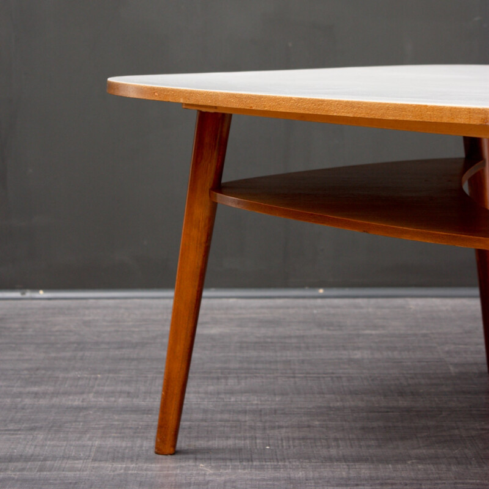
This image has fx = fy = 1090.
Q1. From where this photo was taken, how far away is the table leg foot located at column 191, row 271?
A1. Somewhere near 1.55 m.

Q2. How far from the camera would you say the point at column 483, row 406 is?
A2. 1.79 m, roughly.

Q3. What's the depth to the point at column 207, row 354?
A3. The point at column 207, row 354 sits about 2.05 m away.

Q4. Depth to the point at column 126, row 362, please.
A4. The point at column 126, row 362 sits about 2.00 m away.

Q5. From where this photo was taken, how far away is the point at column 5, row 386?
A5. Roughly 1.88 m from the viewpoint.

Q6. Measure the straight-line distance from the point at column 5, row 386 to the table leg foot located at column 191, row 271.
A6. Looks like 0.51 m.

